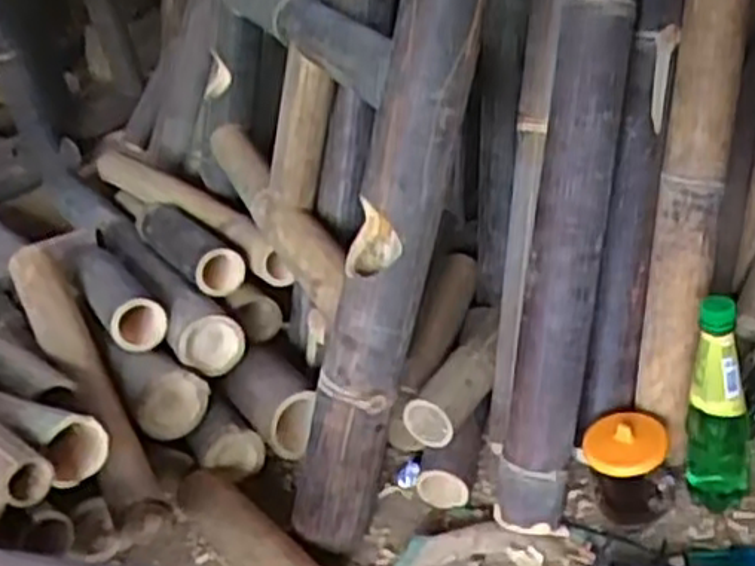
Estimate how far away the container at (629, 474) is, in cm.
89.5
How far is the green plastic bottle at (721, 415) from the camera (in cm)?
87.0
